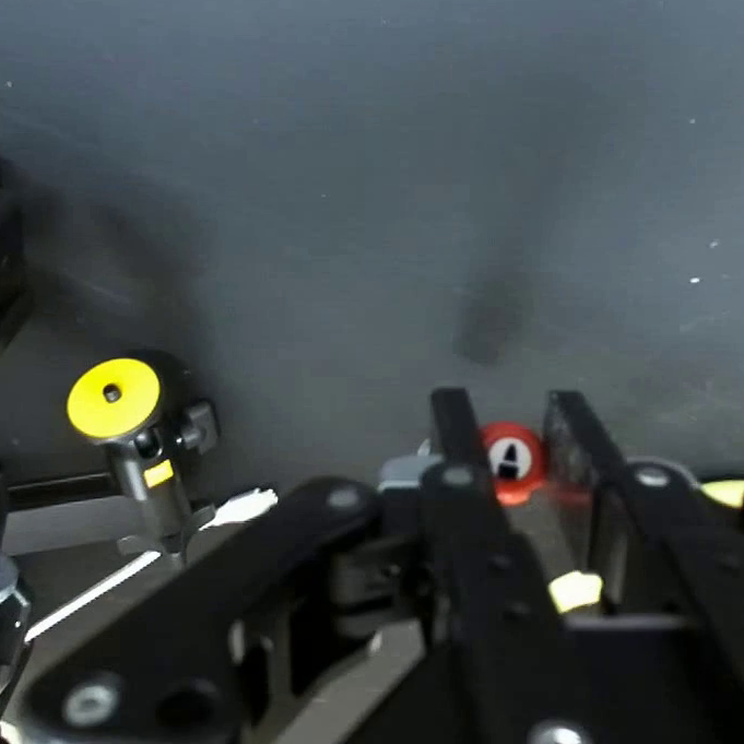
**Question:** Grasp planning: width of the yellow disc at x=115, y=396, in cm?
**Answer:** 3cm

